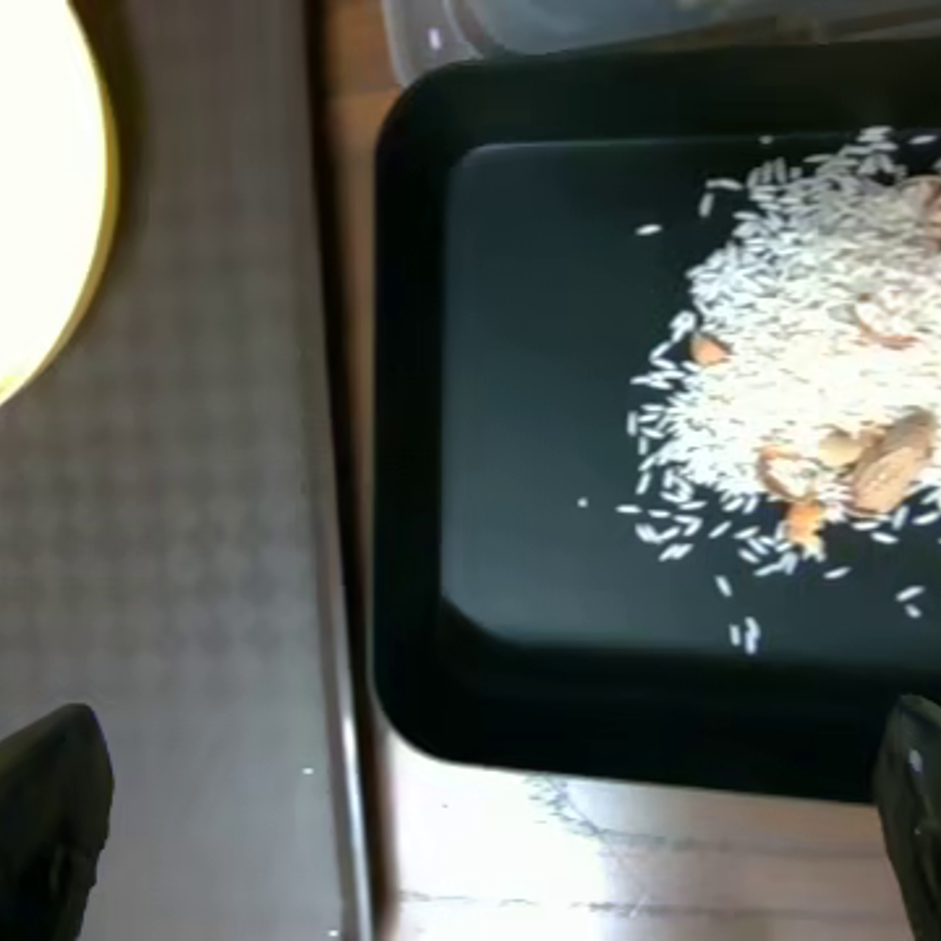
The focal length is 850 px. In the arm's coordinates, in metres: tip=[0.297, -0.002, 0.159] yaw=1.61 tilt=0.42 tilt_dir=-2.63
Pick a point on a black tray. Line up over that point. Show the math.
Black tray: at (555, 662)
Where the gripper would land: (586, 551)
Gap right in the picture ≈ -0.009 m
Gap up in the picture ≈ -0.036 m
Picture right, in the arm's axes = (cos(yaw), sin(yaw)) = (cos(1.61), sin(1.61)) = (-0.039, 0.999)
Picture up, in the arm's axes = (-sin(yaw), cos(yaw)) = (-0.999, -0.039)
Move = gap right · picture right + gap up · picture up = -0.009 · (-0.039, 0.999) + (-0.036) · (-0.999, -0.039) = (0.036, -0.008) m
Target = tip + move = (0.297, -0.002) + (0.036, -0.008) = (0.333, -0.010) m
Distance to move = √(0.036² + (-0.008)²) = 0.037 m
Lined up before the move (within 0.02 m)? 0.037 ≥ 0.02, so no
